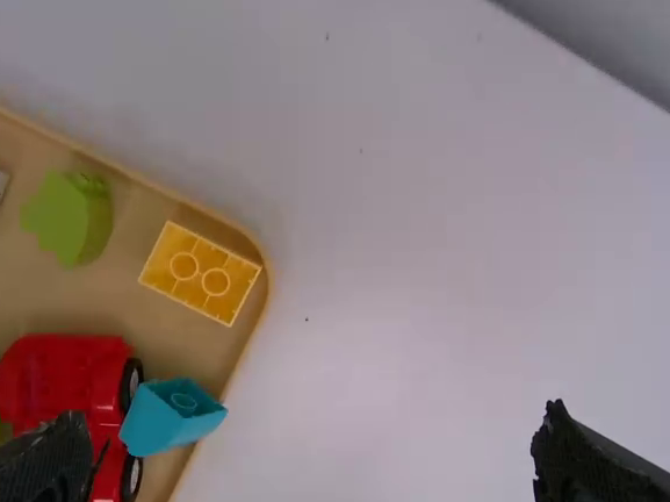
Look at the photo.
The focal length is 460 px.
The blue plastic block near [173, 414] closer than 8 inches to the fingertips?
yes
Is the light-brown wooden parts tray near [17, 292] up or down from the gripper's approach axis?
It's down.
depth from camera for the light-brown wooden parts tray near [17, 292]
It's 9.0 inches away.
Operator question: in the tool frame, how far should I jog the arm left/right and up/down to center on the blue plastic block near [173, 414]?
Shift 2.4 inches left and 2.9 inches down.
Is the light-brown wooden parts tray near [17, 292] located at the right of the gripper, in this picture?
no
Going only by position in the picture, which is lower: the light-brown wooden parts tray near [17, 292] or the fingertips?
The fingertips are lower in the picture.
